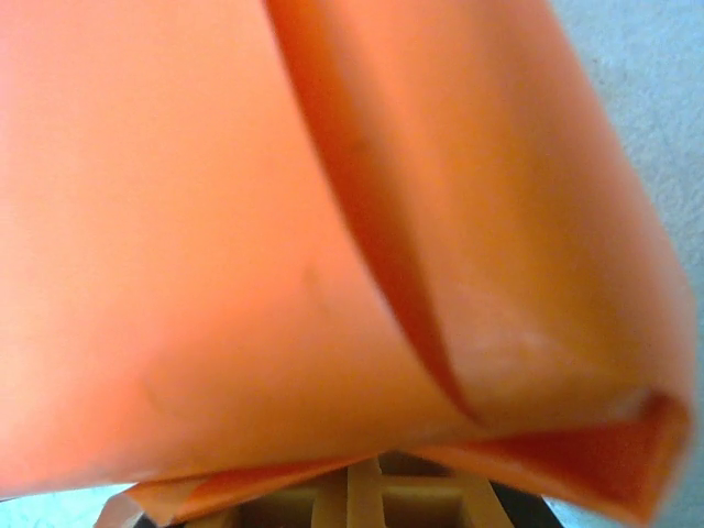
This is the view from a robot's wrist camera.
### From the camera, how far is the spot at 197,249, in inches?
2.8 in

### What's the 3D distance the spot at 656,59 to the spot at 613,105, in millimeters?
9 mm

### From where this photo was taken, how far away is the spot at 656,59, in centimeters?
7.4 cm

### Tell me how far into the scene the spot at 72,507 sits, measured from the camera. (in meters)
0.233 m

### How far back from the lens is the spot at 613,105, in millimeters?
78 mm

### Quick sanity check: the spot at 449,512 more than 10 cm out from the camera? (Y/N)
N

